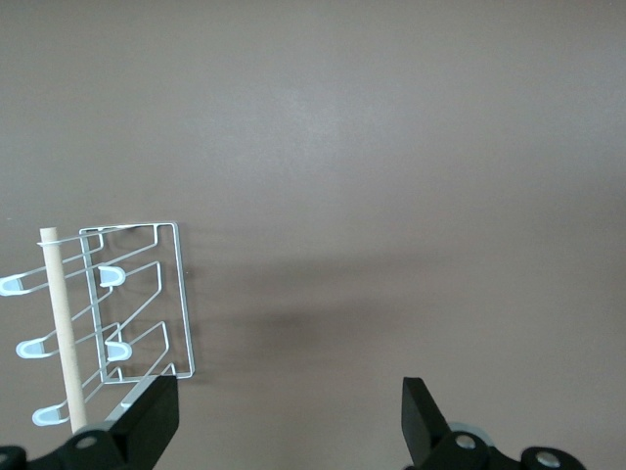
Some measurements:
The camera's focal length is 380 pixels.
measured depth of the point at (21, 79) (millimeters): 494
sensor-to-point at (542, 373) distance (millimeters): 569
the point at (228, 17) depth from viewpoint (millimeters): 488
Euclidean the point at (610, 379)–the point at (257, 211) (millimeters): 589
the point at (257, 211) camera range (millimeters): 525
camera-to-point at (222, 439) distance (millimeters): 574
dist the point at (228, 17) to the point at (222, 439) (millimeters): 599
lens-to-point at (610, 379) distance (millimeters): 574
